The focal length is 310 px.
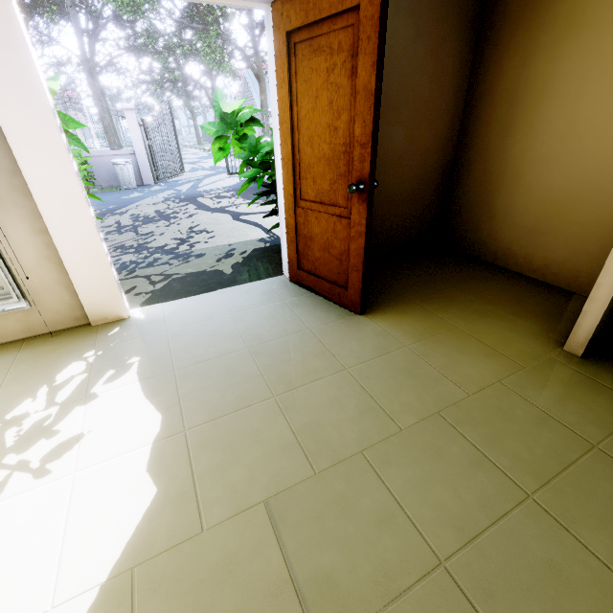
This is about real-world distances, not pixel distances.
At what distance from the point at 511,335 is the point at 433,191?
6.76ft

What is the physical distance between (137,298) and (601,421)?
11.4 feet

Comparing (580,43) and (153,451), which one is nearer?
(153,451)

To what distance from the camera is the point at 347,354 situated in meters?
2.10

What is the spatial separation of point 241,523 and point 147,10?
2546 centimetres

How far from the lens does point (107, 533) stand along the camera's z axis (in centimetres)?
121

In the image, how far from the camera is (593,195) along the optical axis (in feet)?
8.15

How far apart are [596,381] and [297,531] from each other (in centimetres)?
191

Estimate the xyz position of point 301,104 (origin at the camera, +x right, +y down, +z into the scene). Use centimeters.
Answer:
(-4, -148, 226)

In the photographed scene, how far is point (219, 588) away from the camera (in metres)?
1.05

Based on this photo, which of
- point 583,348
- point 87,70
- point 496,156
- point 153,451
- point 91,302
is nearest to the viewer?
point 153,451

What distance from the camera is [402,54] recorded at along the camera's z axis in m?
2.72

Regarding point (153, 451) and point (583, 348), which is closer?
point (153, 451)

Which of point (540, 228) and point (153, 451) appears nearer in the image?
point (153, 451)

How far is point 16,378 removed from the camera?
1996 millimetres

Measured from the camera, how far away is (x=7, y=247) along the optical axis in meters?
2.10

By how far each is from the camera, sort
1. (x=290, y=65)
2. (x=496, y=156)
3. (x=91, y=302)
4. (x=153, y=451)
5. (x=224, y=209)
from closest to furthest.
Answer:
(x=153, y=451), (x=290, y=65), (x=91, y=302), (x=496, y=156), (x=224, y=209)

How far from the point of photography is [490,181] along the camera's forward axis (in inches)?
126

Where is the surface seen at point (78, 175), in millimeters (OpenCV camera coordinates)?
(-1559, -892, 2092)

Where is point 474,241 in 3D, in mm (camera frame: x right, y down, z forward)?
(1933, -744, 3525)

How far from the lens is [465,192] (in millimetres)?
3471

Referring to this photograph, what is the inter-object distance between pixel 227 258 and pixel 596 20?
375cm

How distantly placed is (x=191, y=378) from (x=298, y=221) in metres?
1.59
